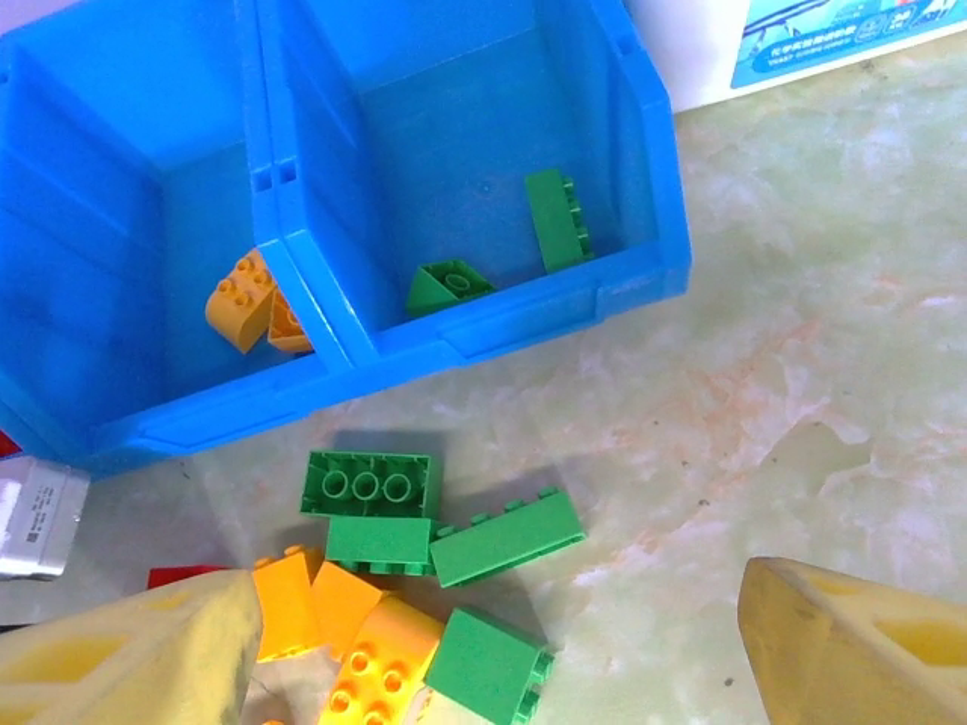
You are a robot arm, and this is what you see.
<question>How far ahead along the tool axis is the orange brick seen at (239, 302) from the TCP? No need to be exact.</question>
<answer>Around 25 cm</answer>
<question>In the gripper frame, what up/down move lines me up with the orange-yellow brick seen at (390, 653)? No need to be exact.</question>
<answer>Down by 13 cm</answer>
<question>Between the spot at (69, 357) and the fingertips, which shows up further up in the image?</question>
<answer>The spot at (69, 357)</answer>
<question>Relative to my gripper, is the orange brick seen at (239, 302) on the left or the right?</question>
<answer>Left</answer>
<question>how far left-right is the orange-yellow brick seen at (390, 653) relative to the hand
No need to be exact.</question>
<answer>Left by 4 cm</answer>
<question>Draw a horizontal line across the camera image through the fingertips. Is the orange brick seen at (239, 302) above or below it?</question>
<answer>Above</answer>
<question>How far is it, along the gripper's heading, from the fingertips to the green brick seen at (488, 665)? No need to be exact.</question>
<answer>Around 9 cm</answer>
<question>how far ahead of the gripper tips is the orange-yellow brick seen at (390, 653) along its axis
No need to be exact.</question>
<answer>Around 10 cm</answer>
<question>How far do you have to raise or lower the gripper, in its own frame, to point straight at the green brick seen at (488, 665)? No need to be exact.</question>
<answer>Down by 13 cm</answer>
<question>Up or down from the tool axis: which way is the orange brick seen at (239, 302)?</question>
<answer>Down</answer>
